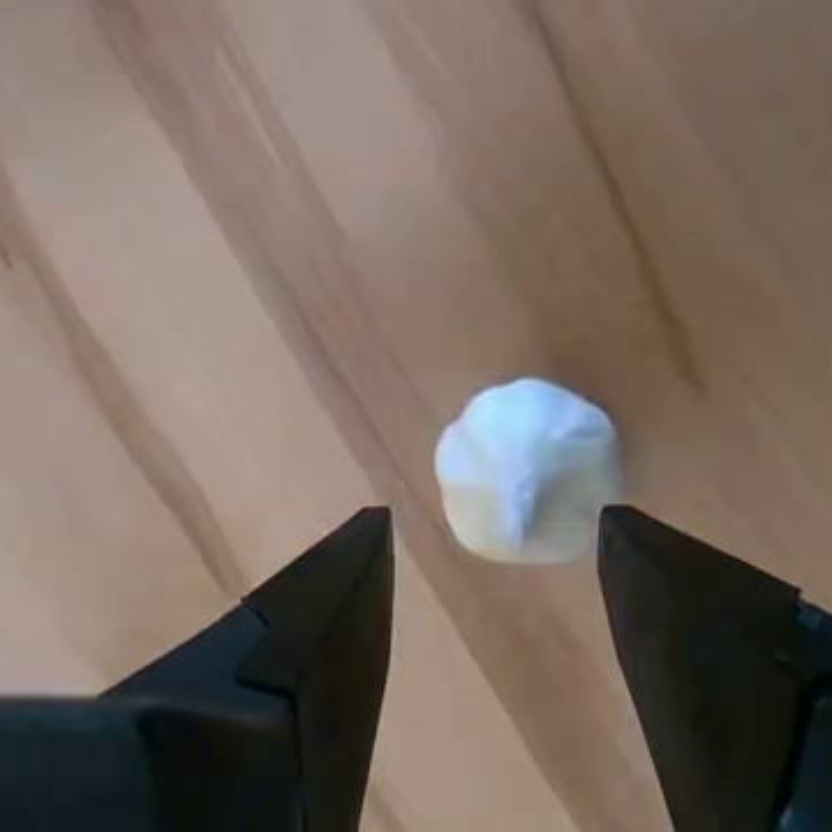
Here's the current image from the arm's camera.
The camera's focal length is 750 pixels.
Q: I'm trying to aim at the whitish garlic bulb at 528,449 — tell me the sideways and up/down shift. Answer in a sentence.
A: The gripper is lined up with the whitish garlic bulb at 528,449 once it moves 0.007 m to the right and 0.008 m up.
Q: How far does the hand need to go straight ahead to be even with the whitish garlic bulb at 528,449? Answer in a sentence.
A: To be level with the whitish garlic bulb at 528,449, the gripper must still advance 0.022 m.
